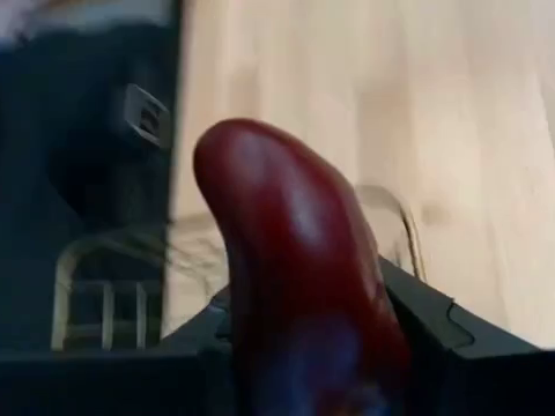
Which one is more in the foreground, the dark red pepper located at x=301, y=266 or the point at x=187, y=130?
The dark red pepper located at x=301, y=266
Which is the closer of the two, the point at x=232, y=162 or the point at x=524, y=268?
The point at x=232, y=162
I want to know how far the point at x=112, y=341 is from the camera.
365 millimetres
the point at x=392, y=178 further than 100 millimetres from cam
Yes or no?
Yes
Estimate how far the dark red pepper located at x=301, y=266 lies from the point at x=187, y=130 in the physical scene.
363 millimetres
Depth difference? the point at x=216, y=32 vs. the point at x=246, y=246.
355 millimetres
